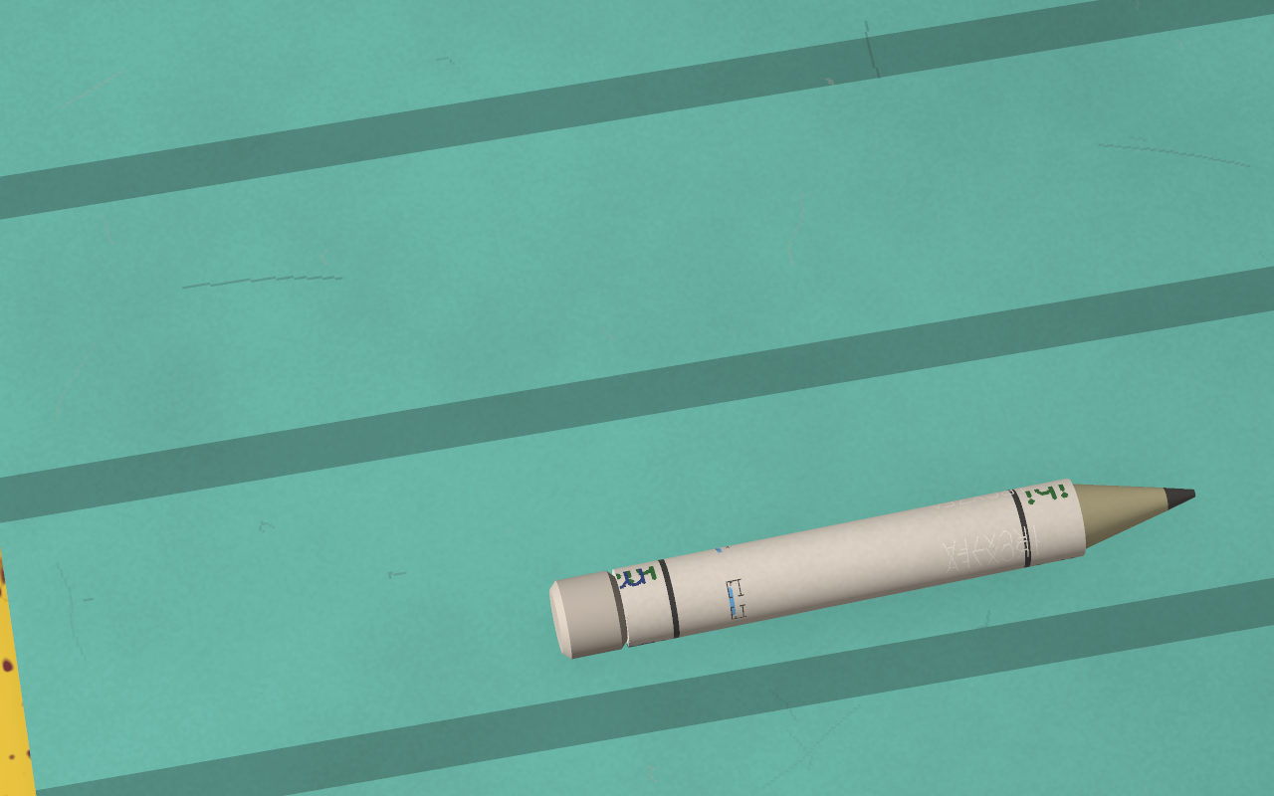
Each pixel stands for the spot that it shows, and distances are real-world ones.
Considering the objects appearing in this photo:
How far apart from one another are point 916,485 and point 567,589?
0.176 ft

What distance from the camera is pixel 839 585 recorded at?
65.7 cm

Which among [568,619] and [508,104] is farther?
[508,104]

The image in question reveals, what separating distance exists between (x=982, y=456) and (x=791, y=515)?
0.028 meters

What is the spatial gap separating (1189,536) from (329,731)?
0.122 m

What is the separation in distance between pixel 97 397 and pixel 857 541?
0.359 feet

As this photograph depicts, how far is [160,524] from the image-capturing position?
2.194 feet

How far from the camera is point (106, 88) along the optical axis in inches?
27.44

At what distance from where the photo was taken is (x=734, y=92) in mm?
698

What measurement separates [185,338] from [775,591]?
9.3cm

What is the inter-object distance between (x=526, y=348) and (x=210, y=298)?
0.045 m

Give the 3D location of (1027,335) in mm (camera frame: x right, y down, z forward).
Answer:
(55, -9, 682)

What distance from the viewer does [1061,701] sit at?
0.659 meters

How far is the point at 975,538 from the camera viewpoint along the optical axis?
658mm

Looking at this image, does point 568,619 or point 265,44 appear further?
point 265,44

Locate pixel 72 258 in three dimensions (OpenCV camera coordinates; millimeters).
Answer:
(-80, -20, 686)

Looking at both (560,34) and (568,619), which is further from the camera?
(560,34)

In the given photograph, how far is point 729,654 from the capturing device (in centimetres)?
66.2

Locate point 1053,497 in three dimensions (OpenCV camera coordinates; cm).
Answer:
(5.7, 1.4, 66.0)

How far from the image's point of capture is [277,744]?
656mm

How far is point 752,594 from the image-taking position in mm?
655
